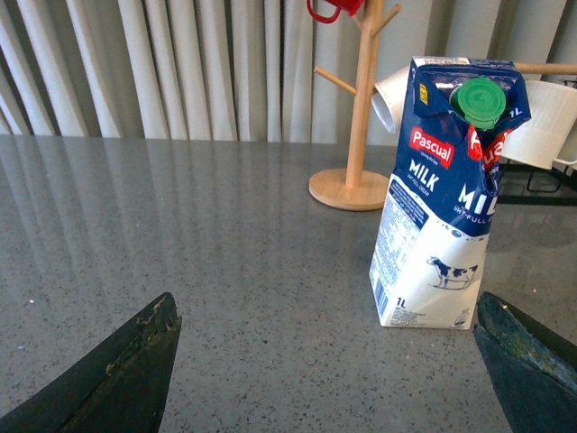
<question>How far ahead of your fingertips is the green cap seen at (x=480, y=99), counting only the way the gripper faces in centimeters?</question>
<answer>14.8 cm.</answer>
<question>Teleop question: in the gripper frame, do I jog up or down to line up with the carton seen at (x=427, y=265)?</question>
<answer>Down.</answer>
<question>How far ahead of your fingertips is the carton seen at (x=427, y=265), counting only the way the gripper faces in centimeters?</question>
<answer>12.5 cm.</answer>
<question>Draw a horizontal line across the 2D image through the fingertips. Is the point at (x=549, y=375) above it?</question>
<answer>No.</answer>
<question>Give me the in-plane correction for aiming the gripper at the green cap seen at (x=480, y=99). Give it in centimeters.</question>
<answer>10.8 cm right and 2.5 cm up.</answer>
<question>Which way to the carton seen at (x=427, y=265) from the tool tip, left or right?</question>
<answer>Right.</answer>
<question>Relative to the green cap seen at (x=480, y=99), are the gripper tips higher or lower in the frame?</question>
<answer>Lower.</answer>
